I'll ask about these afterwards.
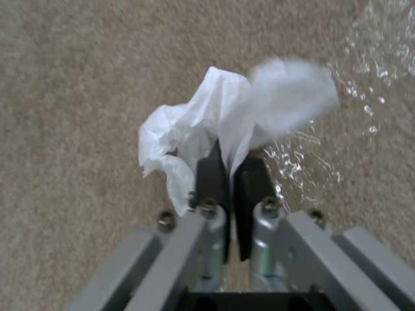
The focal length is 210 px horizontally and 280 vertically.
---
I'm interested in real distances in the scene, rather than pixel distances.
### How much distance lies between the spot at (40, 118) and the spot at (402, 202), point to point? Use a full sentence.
The distance separating the spot at (40, 118) and the spot at (402, 202) is roughly 0.241 metres.

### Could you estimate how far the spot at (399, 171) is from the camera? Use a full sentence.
The spot at (399, 171) appears at a camera distance of 0.121 metres.

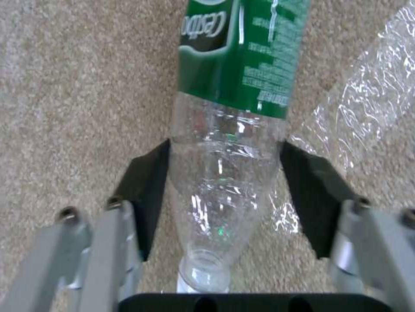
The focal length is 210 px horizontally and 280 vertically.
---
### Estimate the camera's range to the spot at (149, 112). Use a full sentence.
The camera is separated from the spot at (149, 112) by 0.146 metres.

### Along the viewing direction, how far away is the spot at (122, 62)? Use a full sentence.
The image puts the spot at (122, 62) at a depth of 0.145 metres.

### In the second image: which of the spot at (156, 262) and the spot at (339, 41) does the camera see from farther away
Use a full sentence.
Comparing how far the spot at (156, 262) and the spot at (339, 41) are from the camera, the farther is the spot at (156, 262).

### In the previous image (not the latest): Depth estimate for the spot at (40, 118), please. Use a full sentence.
The distance from the camera to the spot at (40, 118) comes out to 0.152 metres.

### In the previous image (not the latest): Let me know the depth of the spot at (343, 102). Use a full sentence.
The range from the camera to the spot at (343, 102) is 0.126 metres.

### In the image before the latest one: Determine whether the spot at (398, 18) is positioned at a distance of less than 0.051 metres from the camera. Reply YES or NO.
NO

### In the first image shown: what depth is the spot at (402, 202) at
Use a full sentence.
Along the camera's viewing axis, the spot at (402, 202) is 0.121 metres out.

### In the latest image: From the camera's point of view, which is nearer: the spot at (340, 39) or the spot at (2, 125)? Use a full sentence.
For the spot at (340, 39) versus the spot at (2, 125), closer to the camera is the spot at (340, 39).

